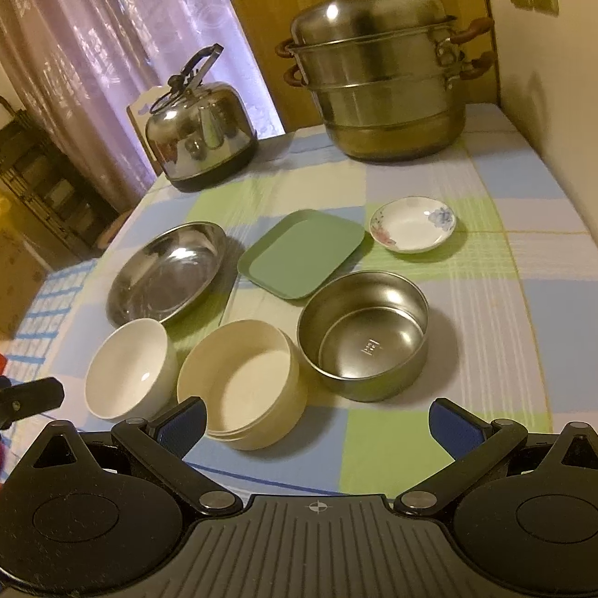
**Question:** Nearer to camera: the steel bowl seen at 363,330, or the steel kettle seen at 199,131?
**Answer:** The steel bowl is in front.

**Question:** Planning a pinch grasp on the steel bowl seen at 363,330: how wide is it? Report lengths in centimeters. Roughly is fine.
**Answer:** Probably around 12 centimeters.

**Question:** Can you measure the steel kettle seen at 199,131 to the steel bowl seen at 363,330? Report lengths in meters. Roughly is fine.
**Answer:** Somewhere around 0.52 meters.

